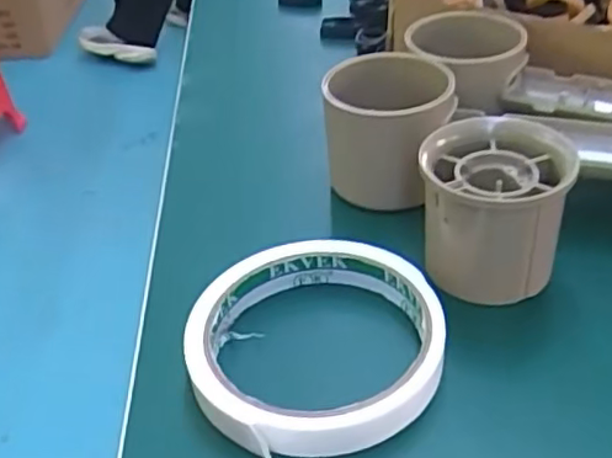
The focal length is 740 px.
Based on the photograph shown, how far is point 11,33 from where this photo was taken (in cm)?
184.5

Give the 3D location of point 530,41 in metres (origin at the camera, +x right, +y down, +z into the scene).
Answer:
(0.108, -0.091, 0.360)

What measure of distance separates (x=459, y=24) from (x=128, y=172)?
1334 mm

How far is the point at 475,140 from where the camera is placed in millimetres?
298

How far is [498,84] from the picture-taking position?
0.35 metres

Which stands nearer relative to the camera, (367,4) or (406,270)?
(406,270)

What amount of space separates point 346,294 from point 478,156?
7.6cm

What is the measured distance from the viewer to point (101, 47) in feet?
6.09

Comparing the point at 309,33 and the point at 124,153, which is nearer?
the point at 309,33

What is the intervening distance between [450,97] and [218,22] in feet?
0.97

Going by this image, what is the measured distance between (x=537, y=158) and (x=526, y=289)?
0.168ft

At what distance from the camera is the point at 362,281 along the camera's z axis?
0.30 m

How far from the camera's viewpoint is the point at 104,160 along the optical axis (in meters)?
1.70

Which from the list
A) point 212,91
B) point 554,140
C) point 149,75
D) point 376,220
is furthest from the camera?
point 149,75

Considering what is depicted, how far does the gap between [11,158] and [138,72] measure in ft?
1.26

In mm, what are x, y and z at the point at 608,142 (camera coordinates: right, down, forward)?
(132, -38, 324)

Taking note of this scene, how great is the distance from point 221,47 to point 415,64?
0.698ft

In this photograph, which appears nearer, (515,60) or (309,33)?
(515,60)

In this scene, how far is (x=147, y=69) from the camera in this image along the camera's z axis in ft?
6.15

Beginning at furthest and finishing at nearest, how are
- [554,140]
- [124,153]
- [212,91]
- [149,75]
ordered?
[149,75] > [124,153] > [212,91] > [554,140]

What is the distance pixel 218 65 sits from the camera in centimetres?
48.7

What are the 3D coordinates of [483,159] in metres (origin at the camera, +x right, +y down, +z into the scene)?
(0.069, -0.027, 0.289)

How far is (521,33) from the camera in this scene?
1.158ft
